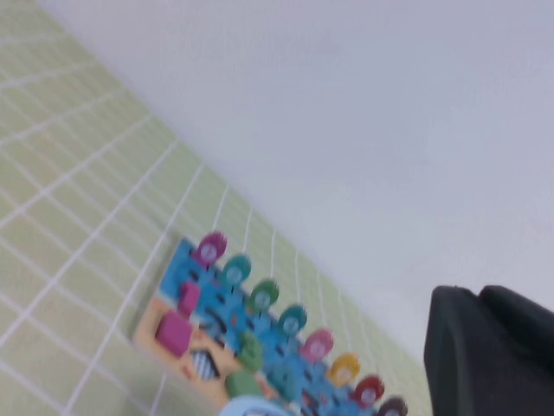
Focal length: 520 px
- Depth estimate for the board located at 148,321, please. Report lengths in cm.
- The camera depth at the board located at 148,321 is 38.6 centimetres.
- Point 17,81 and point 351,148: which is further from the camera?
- Between point 17,81 and point 351,148, the one lying at greater depth is point 351,148.
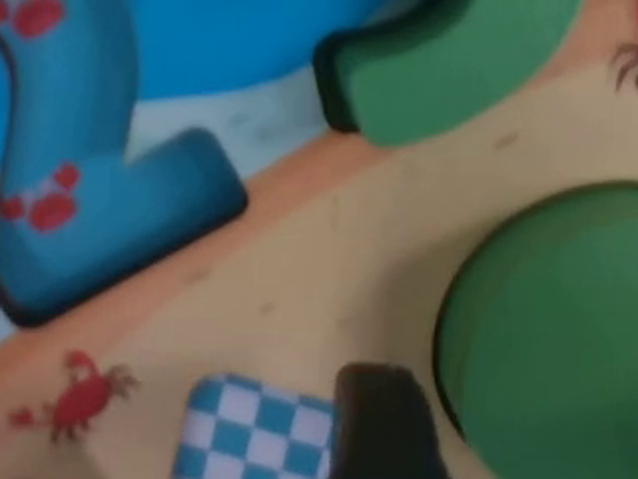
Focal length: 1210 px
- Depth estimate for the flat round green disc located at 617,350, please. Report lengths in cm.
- The camera depth at the flat round green disc located at 617,350 is 12.1 centimetres.
